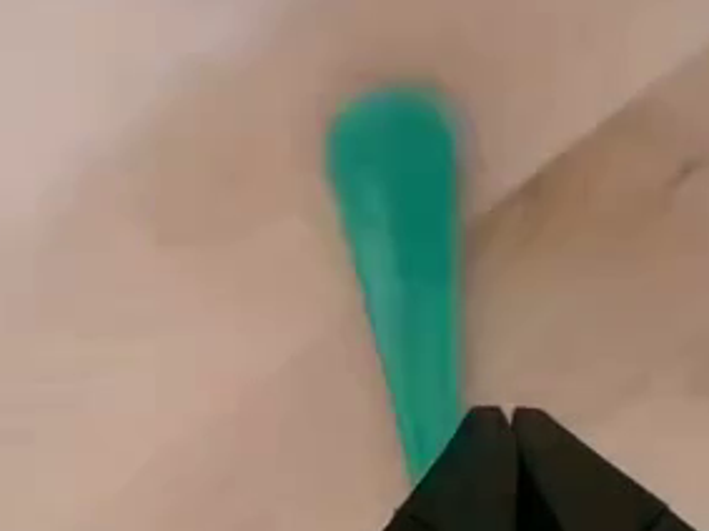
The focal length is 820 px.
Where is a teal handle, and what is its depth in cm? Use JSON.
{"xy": [394, 131], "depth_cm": 13.4}
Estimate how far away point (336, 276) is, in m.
0.14
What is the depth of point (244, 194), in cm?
13.8
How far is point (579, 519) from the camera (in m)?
0.07
